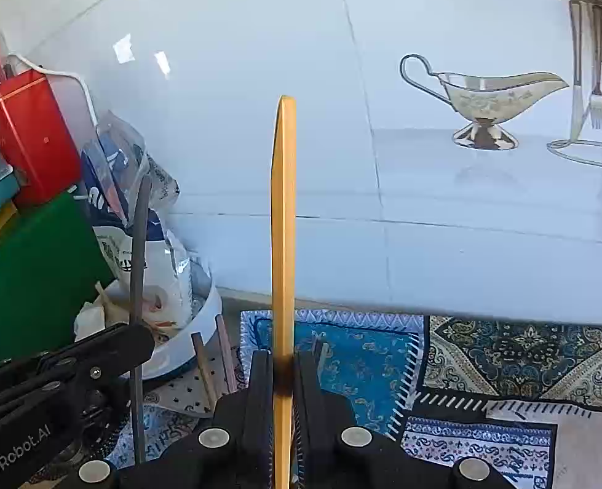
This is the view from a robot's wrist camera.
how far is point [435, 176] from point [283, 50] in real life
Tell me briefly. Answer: Approximately 169 mm.
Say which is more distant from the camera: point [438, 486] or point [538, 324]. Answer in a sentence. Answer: The farther one is point [538, 324].
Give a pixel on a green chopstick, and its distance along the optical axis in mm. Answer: I can't find the green chopstick in this picture.
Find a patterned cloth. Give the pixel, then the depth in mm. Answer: [562, 417], 300 mm
